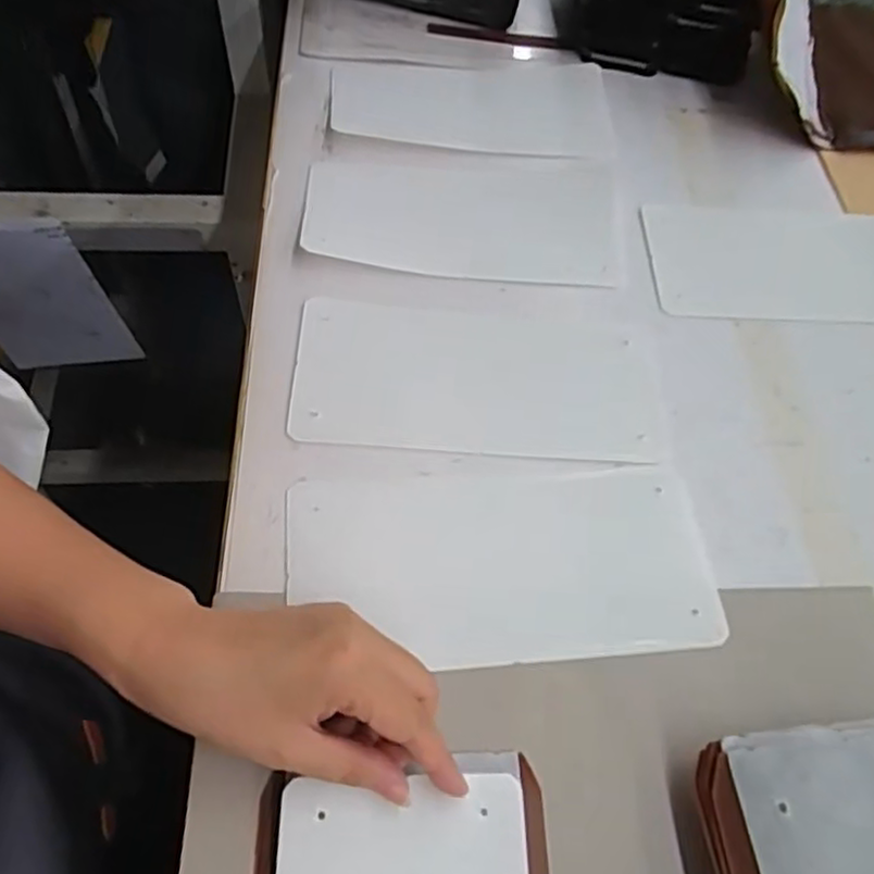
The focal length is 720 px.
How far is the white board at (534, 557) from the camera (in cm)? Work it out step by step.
Edge pixels: (286, 580), (709, 563)
Physical span ≈ 23.6 cm
Apparent span = sqrt((709 - 286)^2 + (580 - 563)^2) = 423 px
Distance = focal length * physical span / apparent span = 720 * 23.6 / 423 = 40.2 cm
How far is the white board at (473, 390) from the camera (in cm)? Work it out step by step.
Edge pixels: (293, 368), (659, 394)
Physical span ≈ 23.7 cm
Apparent span = sqrt((659 - 293)^2 + (394 - 368)^2) = 367 px
Distance = focal length * physical span / apparent span = 720 * 23.7 / 367 = 46.5 cm
